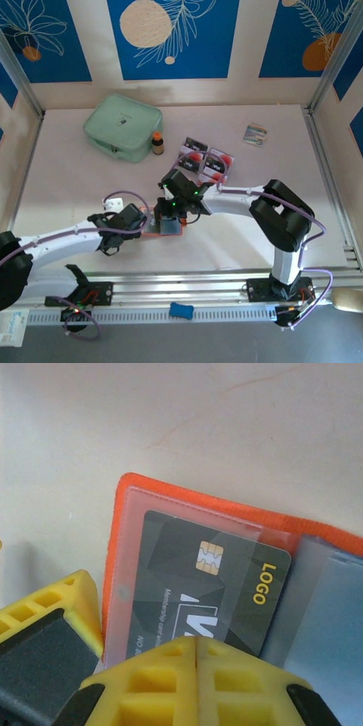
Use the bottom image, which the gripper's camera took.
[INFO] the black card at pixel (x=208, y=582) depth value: 110 mm
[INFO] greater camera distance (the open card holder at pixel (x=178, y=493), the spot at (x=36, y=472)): The spot at (x=36, y=472)
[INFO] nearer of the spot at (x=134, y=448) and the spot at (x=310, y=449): The spot at (x=310, y=449)
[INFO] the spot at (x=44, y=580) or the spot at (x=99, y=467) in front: The spot at (x=99, y=467)
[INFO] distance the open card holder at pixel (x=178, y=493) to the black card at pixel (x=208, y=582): 37 mm
